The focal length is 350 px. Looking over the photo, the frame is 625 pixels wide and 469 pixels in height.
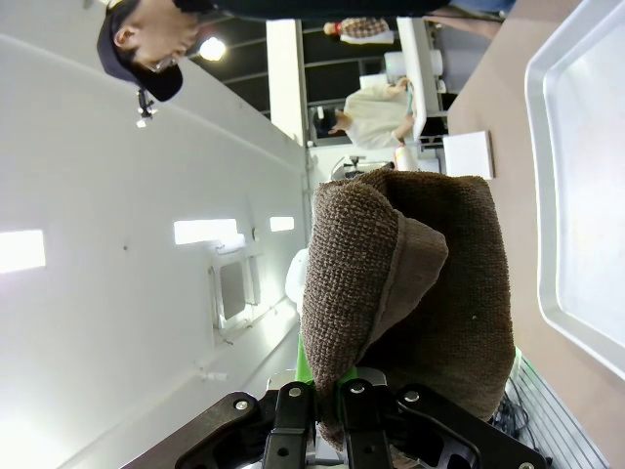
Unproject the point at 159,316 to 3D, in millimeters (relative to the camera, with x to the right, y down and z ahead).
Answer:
(-1076, 525, 2325)

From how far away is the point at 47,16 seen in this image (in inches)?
51.16

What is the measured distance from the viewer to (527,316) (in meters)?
0.545

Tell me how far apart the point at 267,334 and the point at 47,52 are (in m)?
3.631

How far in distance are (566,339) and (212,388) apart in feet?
9.655

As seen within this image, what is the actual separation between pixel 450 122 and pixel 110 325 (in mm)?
2040

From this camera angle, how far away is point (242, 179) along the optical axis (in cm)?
385.9

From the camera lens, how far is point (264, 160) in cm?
448.9

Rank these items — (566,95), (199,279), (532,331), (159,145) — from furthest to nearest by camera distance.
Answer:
(199,279) → (159,145) → (532,331) → (566,95)

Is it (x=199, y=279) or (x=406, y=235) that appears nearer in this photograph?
(x=406, y=235)

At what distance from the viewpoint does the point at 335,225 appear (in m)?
0.103

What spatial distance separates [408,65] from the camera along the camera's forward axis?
203.5 centimetres

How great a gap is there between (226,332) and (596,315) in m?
3.195

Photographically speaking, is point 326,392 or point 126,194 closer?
point 326,392

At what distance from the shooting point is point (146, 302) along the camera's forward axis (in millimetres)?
2211

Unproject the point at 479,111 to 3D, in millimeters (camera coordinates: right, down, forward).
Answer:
(398, -308, 745)

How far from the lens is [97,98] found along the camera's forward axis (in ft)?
5.928

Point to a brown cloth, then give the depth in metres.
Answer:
(419,283), 0.110 metres
